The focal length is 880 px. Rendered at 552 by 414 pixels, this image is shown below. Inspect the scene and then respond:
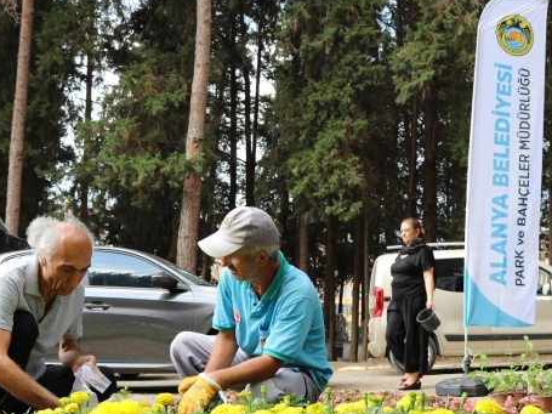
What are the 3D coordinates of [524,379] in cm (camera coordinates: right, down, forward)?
(198, 137, 692)

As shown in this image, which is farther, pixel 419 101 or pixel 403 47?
pixel 419 101

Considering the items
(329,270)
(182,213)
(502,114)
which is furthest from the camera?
(329,270)

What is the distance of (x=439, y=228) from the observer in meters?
30.1

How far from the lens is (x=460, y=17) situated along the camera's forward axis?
65.2ft

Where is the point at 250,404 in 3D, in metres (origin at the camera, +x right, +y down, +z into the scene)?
(-0.09, 0.69, 3.04)

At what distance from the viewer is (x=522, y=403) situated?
601 cm

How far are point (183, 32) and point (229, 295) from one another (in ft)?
68.0

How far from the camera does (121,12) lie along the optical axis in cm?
2536

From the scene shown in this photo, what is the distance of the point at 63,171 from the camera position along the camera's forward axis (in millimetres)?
22822

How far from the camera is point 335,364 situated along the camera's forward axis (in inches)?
696

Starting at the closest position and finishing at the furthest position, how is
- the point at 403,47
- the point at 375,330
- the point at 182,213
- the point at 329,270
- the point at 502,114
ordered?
the point at 502,114 → the point at 375,330 → the point at 182,213 → the point at 403,47 → the point at 329,270

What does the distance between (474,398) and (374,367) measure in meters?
8.85

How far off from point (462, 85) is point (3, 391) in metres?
20.4

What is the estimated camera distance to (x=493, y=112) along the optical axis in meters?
9.30

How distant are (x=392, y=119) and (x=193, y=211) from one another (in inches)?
389

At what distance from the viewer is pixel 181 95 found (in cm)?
2220

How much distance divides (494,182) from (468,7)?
1190 centimetres

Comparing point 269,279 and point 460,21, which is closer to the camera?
point 269,279

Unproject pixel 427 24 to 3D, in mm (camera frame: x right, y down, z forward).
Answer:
(3530, -4236, 20283)

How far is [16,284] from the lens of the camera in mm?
4165

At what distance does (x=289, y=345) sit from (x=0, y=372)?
1.26 meters
